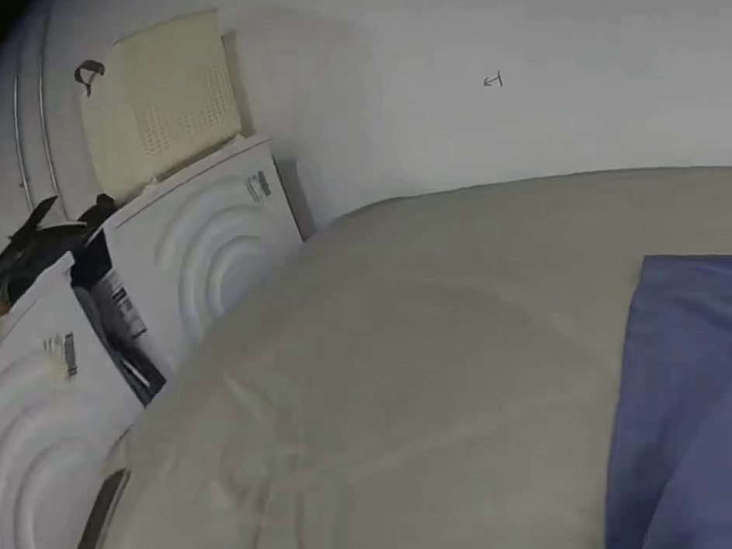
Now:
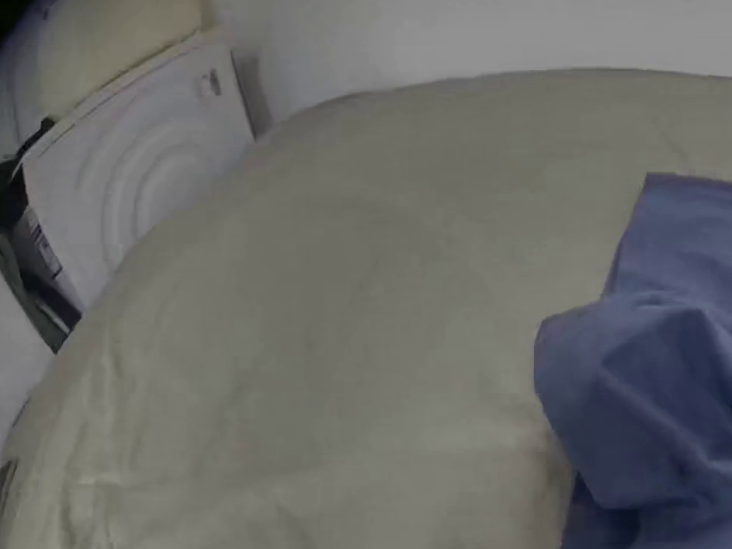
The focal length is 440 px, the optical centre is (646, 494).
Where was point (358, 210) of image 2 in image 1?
[450, 287]
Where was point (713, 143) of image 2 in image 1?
[685, 227]
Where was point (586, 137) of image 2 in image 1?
[597, 233]
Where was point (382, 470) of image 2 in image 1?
[523, 411]
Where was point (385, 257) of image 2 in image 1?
[488, 315]
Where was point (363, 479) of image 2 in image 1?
[512, 416]
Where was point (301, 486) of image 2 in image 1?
[471, 424]
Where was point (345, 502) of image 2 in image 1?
[503, 427]
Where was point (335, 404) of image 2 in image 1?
[484, 388]
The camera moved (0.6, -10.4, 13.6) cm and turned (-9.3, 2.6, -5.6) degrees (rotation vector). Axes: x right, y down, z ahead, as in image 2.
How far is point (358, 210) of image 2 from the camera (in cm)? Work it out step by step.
Match in image 1: (450, 287)
Lens distortion: too large to triangulate
Depth ~ 23.8 cm
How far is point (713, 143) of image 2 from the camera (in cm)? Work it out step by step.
Match in image 1: (685, 227)
Lens distortion: too large to triangulate
Depth ~ 31.4 cm
